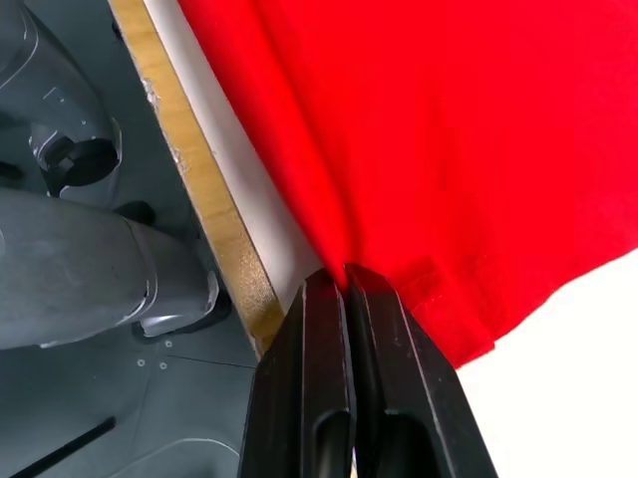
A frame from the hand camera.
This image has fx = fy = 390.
<question>Tell me the distance from the viewpoint to the spot at pixel [55, 143]. Use millimeters. Answer in JSON.</question>
<answer>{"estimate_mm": 471}</answer>
<question>Please give distance of the spot at pixel [259, 297] from the spot at pixel [55, 143]. Use millimeters. Answer in JSON.</question>
<answer>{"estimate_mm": 498}</answer>
<question>the spot at pixel [354, 85] further than 200 mm from cam
Answer in JSON.</question>
<answer>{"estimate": false}</answer>
<question>Depth to the spot at pixel [227, 158], please. Use millimeters. Answer in JSON.</question>
<answer>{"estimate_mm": 112}</answer>
<question>Which sits closer to the camera, the spot at pixel [319, 248] or the spot at pixel [105, 151], in this frame? Answer in JSON.</question>
<answer>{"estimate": "spot at pixel [319, 248]"}</answer>
<question>How far are the spot at pixel [227, 158] and the spot at pixel [319, 248] from each other, in millimeters? Answer in JSON.</question>
<answer>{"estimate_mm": 41}</answer>
<question>From the camera, how far is the spot at pixel [447, 151], in millimeters? Answer in JSON.</question>
<answer>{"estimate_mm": 112}</answer>
